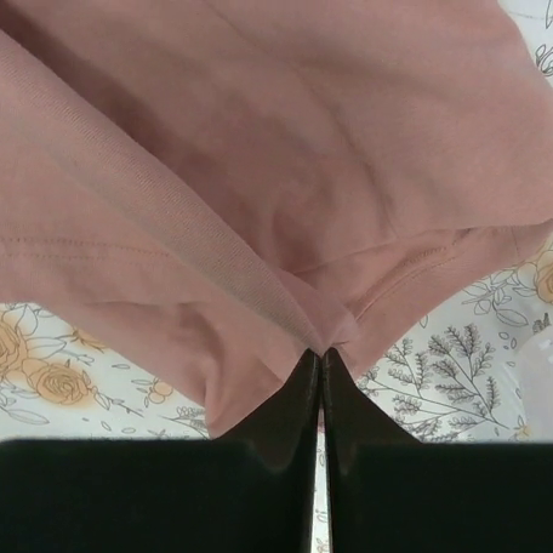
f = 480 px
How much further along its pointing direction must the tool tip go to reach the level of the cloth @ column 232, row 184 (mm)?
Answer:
~83 millimetres
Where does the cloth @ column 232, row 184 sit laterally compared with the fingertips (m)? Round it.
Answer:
left 0.04 metres
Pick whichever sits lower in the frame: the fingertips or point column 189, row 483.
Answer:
point column 189, row 483
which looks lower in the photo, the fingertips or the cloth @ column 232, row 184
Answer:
the fingertips
